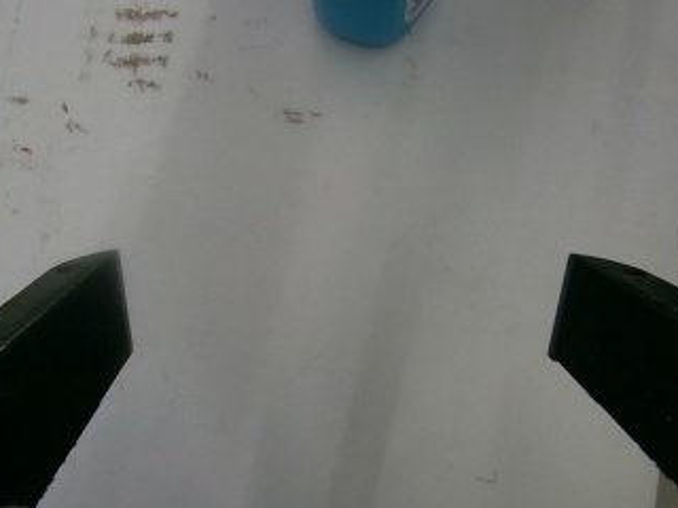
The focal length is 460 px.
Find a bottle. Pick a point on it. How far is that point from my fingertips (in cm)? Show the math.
Where the fingertips would meet: pixel (332, 284), depth: about 11.4 cm
Bottle: pixel (371, 22), depth: about 18.0 cm
Forward = object depth - fingertip depth = 18.0 - 11.4 = 6.6 cm
Right of the fingertips: about 2.1 cm
Down from the fingertips: about -9.9 cm
Straight-line distance = sqrt(forward^2 + right^2 + down^2) = sqrt(6.6^2 + 2.1^2 + (-9.9)^2) = 12.1 cm
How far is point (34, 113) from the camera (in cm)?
20.7
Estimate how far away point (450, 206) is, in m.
0.188
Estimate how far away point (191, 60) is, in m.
0.203
